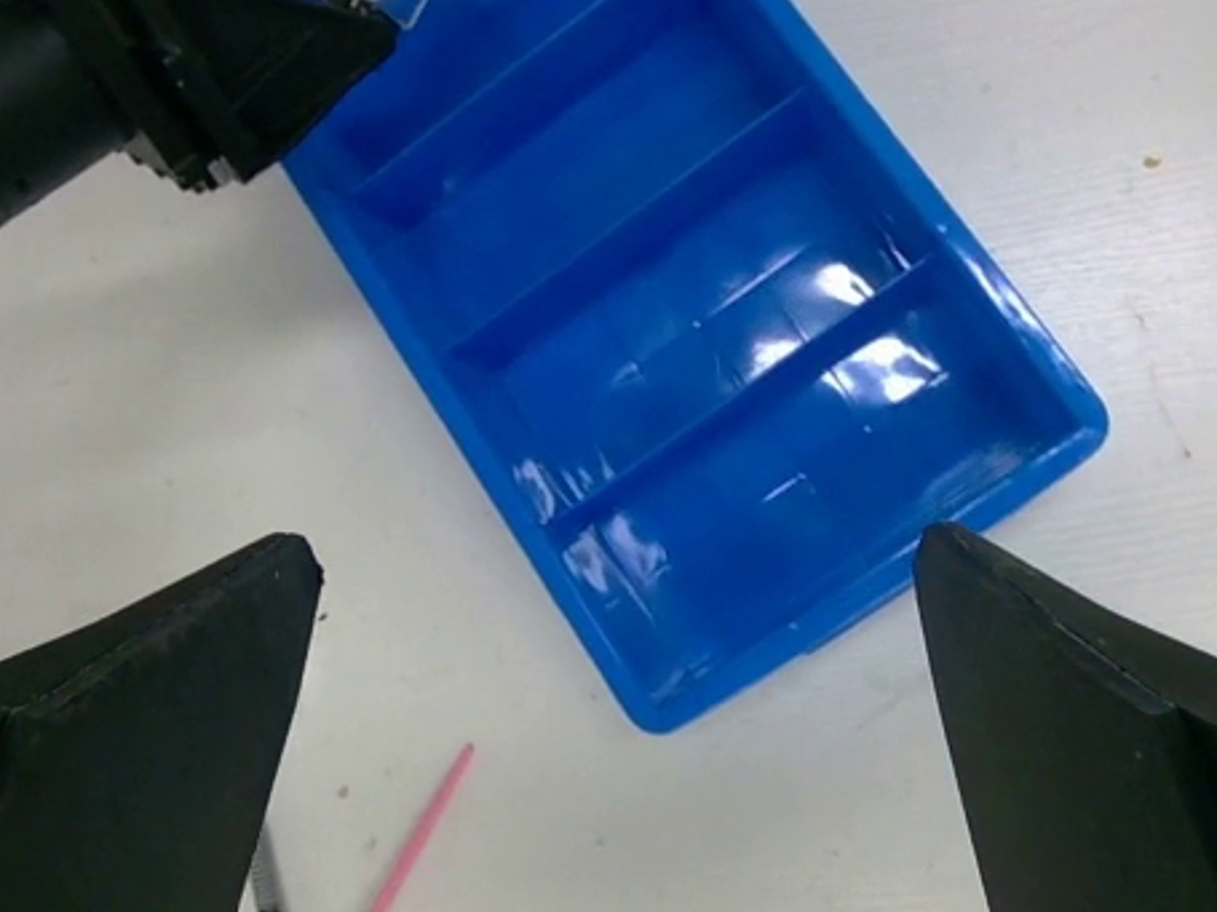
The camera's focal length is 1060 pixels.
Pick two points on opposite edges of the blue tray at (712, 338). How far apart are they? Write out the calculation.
Physical size ~ 19.3 cm
Edges: (421, 383), (849, 81)
Size in pixels = sqrt((849 - 421)**2 + (383 - 81)**2) = 524 px
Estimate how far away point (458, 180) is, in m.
0.483
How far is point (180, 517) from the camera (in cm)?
51.3
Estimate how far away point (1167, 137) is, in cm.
43.8
